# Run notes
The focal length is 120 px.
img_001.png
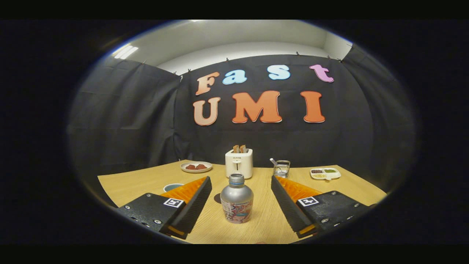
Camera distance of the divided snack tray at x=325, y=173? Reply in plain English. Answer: Close to 49.0cm.
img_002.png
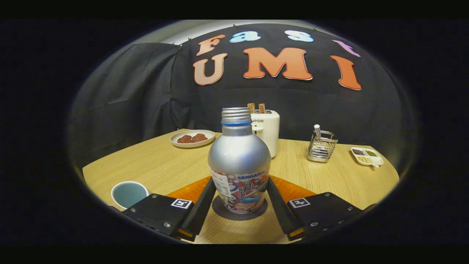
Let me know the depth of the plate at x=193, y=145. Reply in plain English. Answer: 46.3cm from the camera.
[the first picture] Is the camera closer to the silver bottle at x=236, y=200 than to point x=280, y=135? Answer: yes
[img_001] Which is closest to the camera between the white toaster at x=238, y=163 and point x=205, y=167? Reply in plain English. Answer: It's the white toaster at x=238, y=163.
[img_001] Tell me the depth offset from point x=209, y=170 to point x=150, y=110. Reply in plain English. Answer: I'd say 15.5cm.
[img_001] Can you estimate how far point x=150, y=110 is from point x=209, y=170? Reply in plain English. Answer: About 84.5cm, straight-line.
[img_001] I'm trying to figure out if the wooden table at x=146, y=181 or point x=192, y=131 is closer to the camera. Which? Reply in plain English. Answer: It looks like the wooden table at x=146, y=181 is nearer.
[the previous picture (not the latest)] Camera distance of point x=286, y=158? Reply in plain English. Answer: 83.0cm or so.
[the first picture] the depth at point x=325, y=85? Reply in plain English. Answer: Approximately 68.6cm.
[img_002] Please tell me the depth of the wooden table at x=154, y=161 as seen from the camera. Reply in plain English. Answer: Close to 34.5cm.
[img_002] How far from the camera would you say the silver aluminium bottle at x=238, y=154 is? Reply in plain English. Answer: Around 10.1cm.
